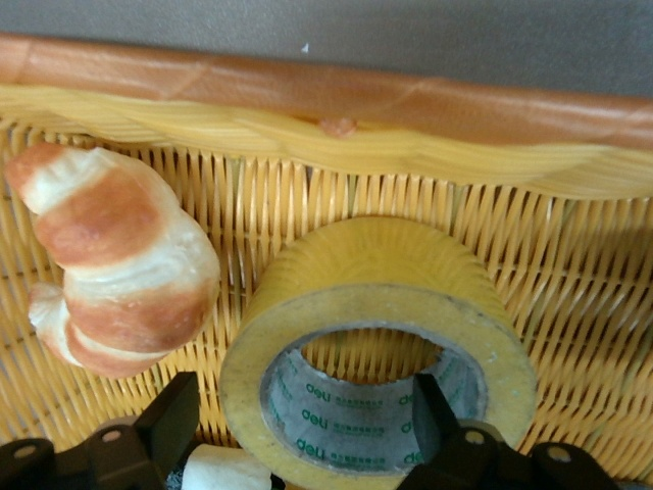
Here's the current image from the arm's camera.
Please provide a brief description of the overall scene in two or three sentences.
A yellow woven basket with a brown rim holds a croissant-shaped piece of bread and a large roll of yellowish tape. Two black gripper fingers extend into view from the bottom edge, and a white object is partly visible near them. A grey surface lies beyond the basket.
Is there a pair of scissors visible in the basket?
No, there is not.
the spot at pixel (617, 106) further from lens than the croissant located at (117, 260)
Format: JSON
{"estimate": false}
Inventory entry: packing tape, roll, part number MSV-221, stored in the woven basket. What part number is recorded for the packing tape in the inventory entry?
The recorded part number is MSV-221.
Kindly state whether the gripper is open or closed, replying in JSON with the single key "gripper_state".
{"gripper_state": "open"}
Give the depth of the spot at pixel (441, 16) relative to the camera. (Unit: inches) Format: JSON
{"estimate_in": 5.1}
